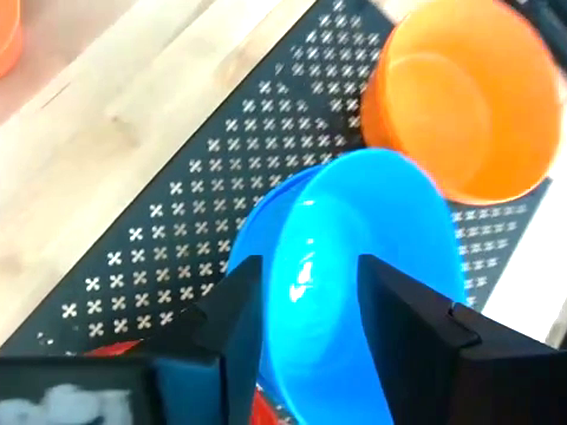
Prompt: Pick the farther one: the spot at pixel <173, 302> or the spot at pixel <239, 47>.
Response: the spot at pixel <239, 47>

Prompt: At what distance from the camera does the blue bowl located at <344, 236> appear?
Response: approximately 0.205 m

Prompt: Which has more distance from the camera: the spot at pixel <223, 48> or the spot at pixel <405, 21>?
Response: the spot at pixel <223, 48>

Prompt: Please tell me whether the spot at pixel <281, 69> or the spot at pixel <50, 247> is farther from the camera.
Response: the spot at pixel <50, 247>

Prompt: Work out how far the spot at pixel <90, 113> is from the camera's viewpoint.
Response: approximately 0.326 m

